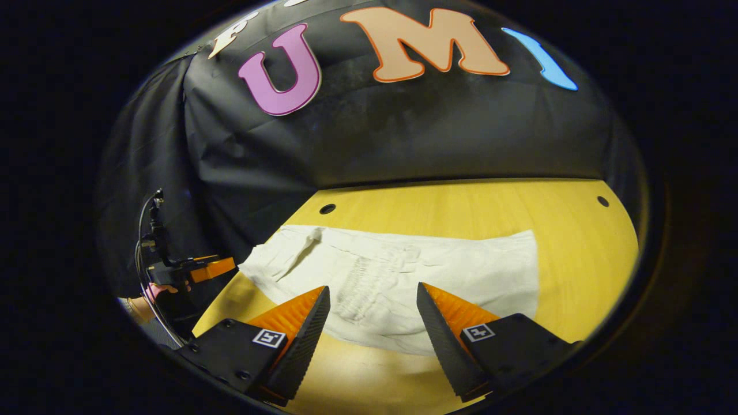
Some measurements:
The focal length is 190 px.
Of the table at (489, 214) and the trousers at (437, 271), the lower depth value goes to the trousers.
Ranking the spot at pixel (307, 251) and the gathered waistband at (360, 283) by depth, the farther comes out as the spot at pixel (307, 251).
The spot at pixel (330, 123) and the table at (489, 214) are 45.7 cm apart.
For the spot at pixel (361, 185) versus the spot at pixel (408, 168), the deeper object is the spot at pixel (361, 185).
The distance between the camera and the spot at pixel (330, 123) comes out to 41.6 cm.
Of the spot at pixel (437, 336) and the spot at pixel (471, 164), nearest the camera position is the spot at pixel (437, 336).
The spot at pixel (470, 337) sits 6.3 cm from the camera.
